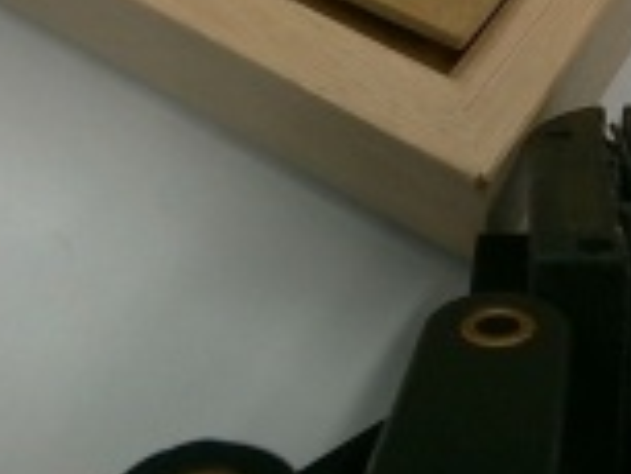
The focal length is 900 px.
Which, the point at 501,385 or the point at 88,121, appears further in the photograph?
the point at 88,121

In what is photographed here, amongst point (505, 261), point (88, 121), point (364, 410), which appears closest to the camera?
point (505, 261)

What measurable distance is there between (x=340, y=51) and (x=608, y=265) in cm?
3.8

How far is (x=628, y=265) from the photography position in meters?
0.070

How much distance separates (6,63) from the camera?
0.145 m

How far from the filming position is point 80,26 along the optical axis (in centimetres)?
13.5

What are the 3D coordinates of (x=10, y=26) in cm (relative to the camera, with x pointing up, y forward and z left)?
(3.2, 14.8, 4.5)

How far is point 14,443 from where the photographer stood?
0.392 feet

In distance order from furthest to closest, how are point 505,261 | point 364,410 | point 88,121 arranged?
1. point 88,121
2. point 364,410
3. point 505,261

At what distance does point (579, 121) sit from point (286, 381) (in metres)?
0.049

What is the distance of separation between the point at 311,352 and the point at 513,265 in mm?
41

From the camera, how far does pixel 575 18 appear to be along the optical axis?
0.090m

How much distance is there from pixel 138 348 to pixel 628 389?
68mm

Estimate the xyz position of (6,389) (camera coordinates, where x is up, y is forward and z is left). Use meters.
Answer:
(-0.018, 0.123, 0.036)

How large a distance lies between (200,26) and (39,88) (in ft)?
0.171

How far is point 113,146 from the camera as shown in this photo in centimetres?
13.5

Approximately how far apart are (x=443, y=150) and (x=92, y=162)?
2.51 inches

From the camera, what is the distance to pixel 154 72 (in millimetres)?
131

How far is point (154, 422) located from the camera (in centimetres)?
11.7

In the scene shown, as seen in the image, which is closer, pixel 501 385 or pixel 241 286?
pixel 501 385

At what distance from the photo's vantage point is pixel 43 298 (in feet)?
0.416

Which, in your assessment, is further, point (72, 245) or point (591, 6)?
point (72, 245)

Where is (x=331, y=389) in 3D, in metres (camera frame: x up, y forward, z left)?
(-0.018, 0.114, -0.003)
